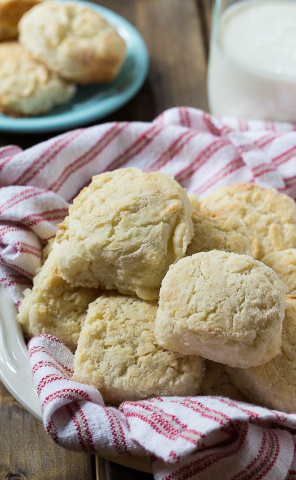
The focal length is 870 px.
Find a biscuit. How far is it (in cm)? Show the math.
Position in the image: (124, 232)
Endpoints: (63, 278), (183, 188)
Apparent size = √((183 - 63)² + (278 - 188)²) = 150 px
True size ≈ 6.8 cm
Depth = focal length · true size / apparent size = 870 · 6.8 / 150 = 39.4 cm
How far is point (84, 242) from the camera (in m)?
0.393
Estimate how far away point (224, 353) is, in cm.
36.6
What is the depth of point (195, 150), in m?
0.522
